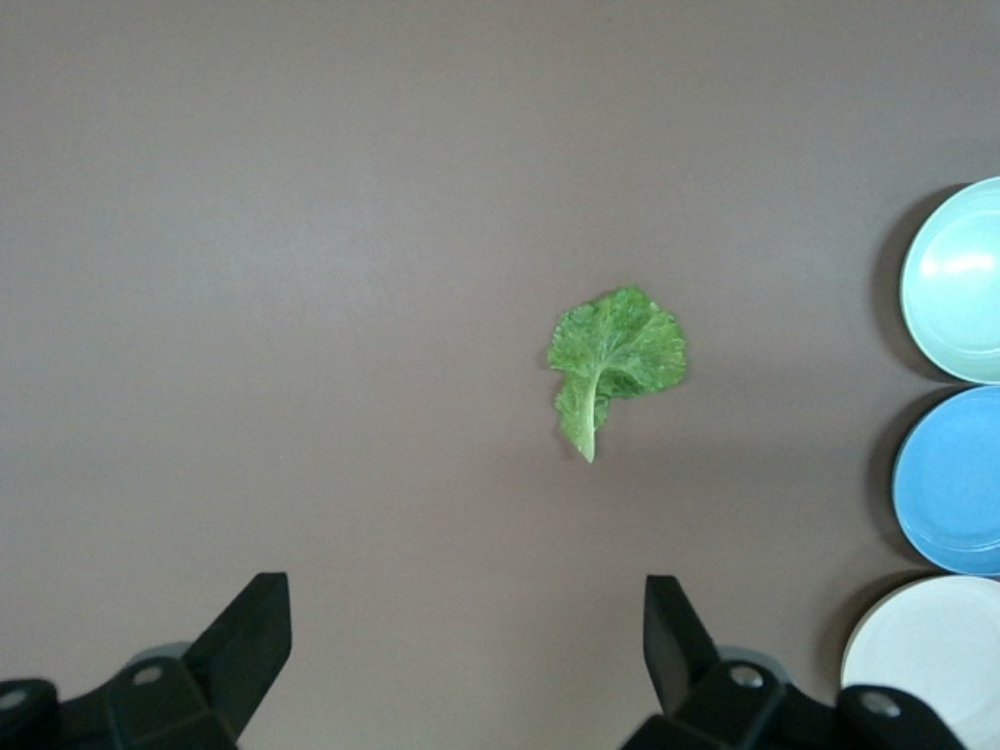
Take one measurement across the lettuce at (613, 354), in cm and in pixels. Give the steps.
Physical size ≈ 14.3 cm
Edges: (555, 407), (663, 309)
Size in pixels = sqrt((663 - 555)^2 + (407 - 309)^2) = 146 px
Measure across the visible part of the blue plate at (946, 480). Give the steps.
Physical size ≈ 17.5 cm
Edges: (946, 400), (946, 567)
Size in pixels = 567 - 400 = 167 px
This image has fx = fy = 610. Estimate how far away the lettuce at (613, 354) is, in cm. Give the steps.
Depth = focal length * physical size / size in pixels = 610 * 14.3 / 146 = 59.7 cm
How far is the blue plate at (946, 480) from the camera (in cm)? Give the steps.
Depth = focal length * physical size / size in pixels = 610 * 17.5 / 167 = 63.9 cm
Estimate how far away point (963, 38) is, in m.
0.572
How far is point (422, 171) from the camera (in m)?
0.583
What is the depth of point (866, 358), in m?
0.610
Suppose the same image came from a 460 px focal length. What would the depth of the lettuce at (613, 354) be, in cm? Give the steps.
Depth = focal length * physical size / size in pixels = 460 * 14.3 / 146 = 45.1 cm
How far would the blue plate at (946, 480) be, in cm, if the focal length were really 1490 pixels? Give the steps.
Depth = focal length * physical size / size in pixels = 1490 * 17.5 / 167 = 156.1 cm
